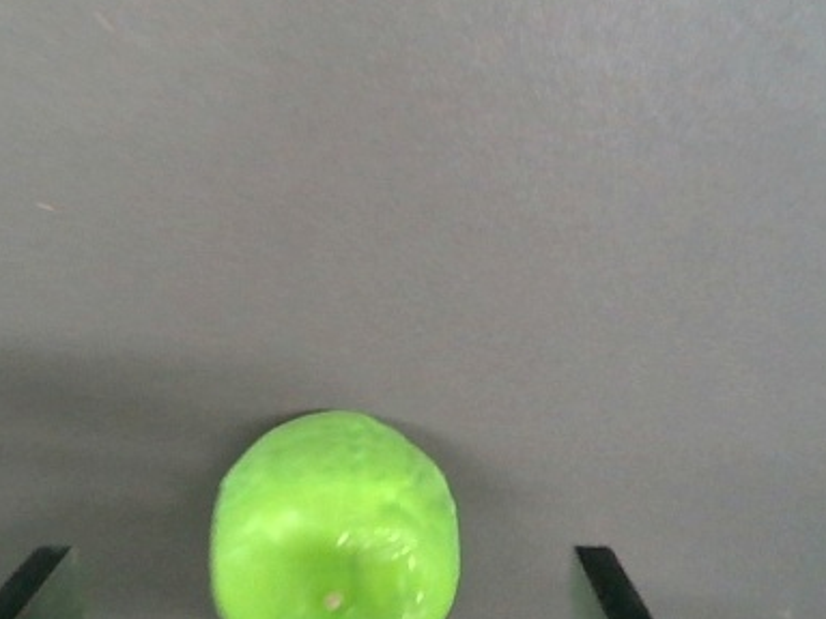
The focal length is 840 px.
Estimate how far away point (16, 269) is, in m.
0.28
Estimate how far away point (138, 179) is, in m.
0.28
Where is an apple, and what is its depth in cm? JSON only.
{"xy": [336, 516], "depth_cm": 22.3}
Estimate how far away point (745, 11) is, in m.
0.28
